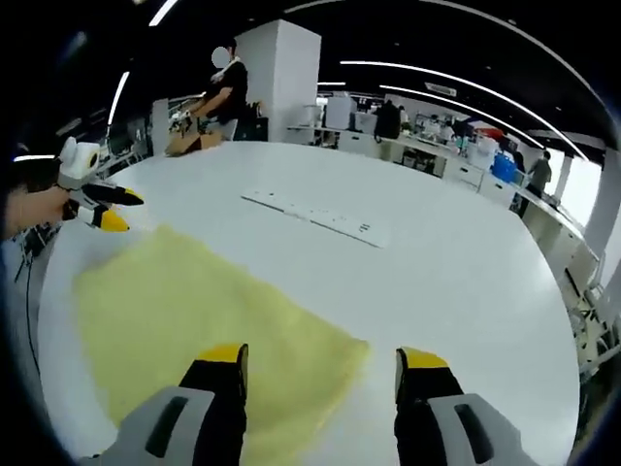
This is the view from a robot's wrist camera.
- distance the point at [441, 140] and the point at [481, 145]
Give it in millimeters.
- 3397 millimeters
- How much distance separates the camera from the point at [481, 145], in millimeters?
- 1330 millimeters
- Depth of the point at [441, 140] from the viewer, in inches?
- 152.9 inches
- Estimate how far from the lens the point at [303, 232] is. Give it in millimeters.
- 300 millimeters
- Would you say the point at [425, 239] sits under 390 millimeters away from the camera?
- Yes
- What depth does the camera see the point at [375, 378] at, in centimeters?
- 13.9 centimeters
